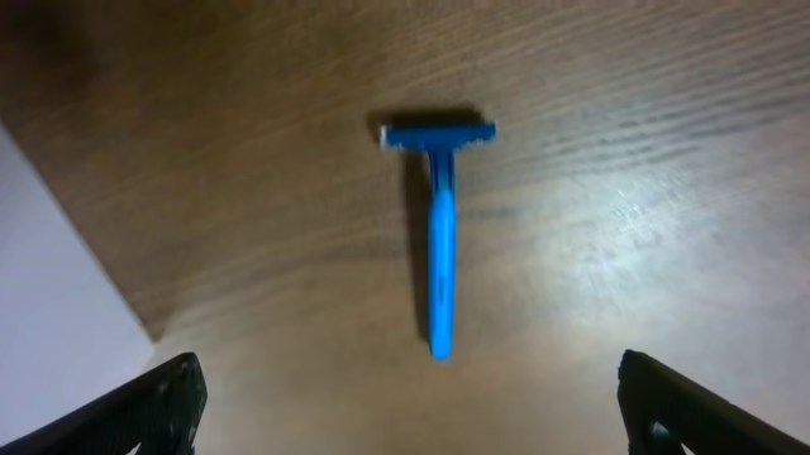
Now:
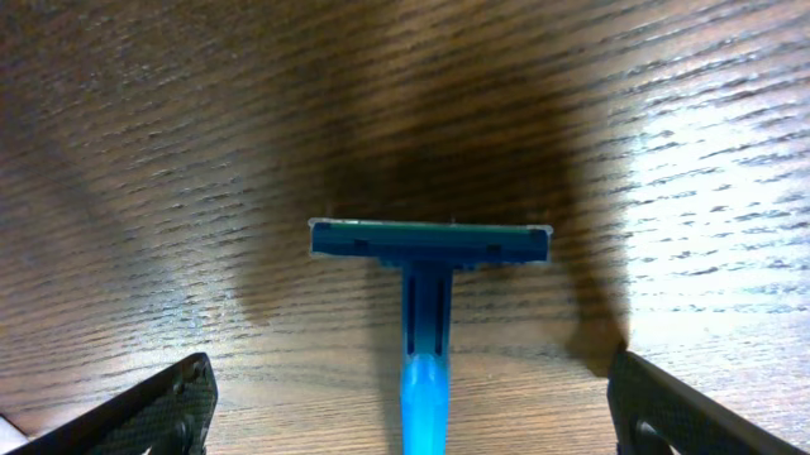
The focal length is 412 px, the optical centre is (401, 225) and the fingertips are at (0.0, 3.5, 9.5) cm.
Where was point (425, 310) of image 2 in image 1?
[442, 164]
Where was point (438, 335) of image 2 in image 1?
[449, 178]
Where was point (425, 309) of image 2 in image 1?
[442, 163]
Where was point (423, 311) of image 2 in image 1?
[441, 164]
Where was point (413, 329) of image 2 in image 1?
[434, 177]
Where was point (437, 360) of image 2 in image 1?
[449, 192]
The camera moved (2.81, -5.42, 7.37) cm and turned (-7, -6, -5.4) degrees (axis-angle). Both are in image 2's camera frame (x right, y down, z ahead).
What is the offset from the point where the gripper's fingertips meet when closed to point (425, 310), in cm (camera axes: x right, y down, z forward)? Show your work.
In image 1: (442, 164)
Lens distortion: small
Corrected for the turn = (442, 164) rotated by (7, 6, 5.4) degrees = (496, 116)
Disparity in y = 116 - 310 = -194 px
Pixels from centre = 116 - 225 = -109 px
Depth = (focal length * move down - pixels from centre * move ahead) / disparity = (412 * (-5.42) - (-109) * 7.37) / (-194) = (-2233.04 - (-803.33)) / (-194) = -1429.71 / (-194) = 7.4 cm
Right of the camera = (x - centre x) * depth / focal length = (425 - 401) * 7.4 / 412 = 0.4 cm
Down from the camera = (y - centre y) * depth / focal length = (310 - 225) * 7.4 / 412 = 1.5 cm
From the fingertips = (right, down, depth) - fingertips = (0.4, 1.5, 7.4) - (0.0, 3.5, 9.5) = (0.4, -2.0, -2.1) cm
If I closed now, would that point be between the fingertips? no
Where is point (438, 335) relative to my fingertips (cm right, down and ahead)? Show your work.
In image 1: (449, 178)
Lens distortion: small
Corrected for the turn = (449, 178) rotated by (7, 6, 5.4) degrees = (502, 132)
Disparity in y = 132 - 335 = -203 px
Pixels from centre = 132 - 225 = -93 px
Depth = (focal length * move down - pixels from centre * move ahead) / disparity = (412 * (-5.42) - (-93) * 7.37) / (-203) = (-2233.04 - (-685.41)) / (-203) = -1547.63 / (-203) = 7.6 cm
Right of the camera = (x - centre x) * depth / focal length = (438 - 401) * 7.6 / 412 = 0.7 cm
Down from the camera = (y - centre y) * depth / focal length = (335 - 225) * 7.6 / 412 = 2.0 cm
From the fingertips = (right, down, depth) - fingertips = (0.7, 2.0, 7.6) - (0.0, 3.5, 9.5) = (0.7, -1.5, -1.9) cm
If I closed now, would that point be between the fingertips? no
